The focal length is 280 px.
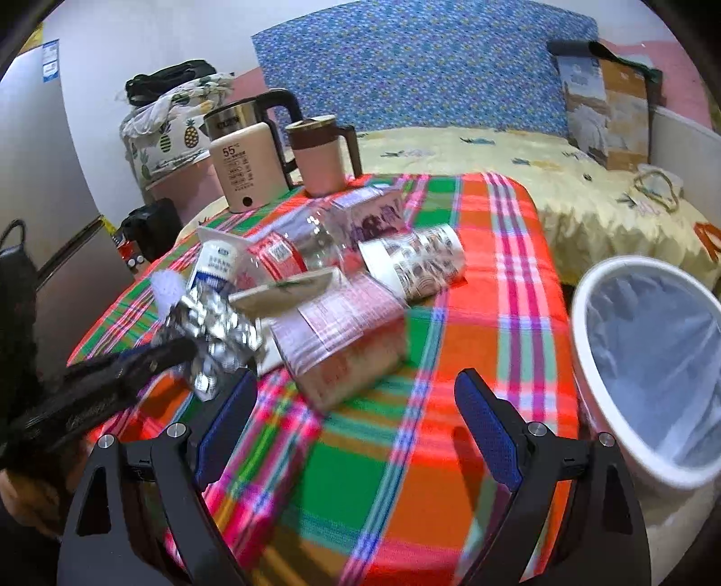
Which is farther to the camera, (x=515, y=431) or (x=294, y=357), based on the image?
(x=294, y=357)

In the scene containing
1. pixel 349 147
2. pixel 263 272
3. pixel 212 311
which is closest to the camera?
pixel 212 311

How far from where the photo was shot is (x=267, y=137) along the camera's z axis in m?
0.438

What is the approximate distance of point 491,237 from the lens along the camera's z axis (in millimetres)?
266

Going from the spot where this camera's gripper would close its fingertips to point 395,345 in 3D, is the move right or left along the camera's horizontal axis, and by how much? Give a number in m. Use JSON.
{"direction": "right", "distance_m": 0.024}

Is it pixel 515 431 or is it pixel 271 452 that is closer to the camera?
pixel 515 431

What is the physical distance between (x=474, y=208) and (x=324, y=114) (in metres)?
1.365

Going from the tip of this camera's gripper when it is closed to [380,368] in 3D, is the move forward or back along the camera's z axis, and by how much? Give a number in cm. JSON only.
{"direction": "forward", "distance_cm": 3.5}

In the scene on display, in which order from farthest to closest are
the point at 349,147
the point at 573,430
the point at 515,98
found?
the point at 515,98 > the point at 349,147 > the point at 573,430

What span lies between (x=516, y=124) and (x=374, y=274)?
1461mm

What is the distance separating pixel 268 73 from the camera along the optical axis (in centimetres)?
115.3

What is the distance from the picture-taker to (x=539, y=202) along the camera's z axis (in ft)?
1.526

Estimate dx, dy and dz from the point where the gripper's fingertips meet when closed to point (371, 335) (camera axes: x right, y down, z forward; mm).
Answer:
(9, -18, 16)

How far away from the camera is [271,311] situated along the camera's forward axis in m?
0.201

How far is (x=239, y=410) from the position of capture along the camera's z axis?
0.090m

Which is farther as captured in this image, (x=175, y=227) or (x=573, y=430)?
(x=175, y=227)

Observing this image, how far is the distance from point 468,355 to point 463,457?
7.0 centimetres

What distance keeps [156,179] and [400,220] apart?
1265 millimetres

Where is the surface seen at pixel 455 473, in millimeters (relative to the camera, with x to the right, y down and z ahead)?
(53, 90, 116)

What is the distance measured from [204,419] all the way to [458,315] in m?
0.179

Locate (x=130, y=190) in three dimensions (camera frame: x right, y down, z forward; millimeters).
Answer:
(-1154, -561, 1003)

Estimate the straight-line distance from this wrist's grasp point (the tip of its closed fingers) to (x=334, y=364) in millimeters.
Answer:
16

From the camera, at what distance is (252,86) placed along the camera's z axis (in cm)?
116.8

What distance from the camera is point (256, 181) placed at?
0.462 m

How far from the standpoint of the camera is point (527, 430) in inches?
2.57

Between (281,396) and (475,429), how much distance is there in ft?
0.423

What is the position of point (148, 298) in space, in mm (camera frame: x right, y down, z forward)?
(-293, -2, 318)
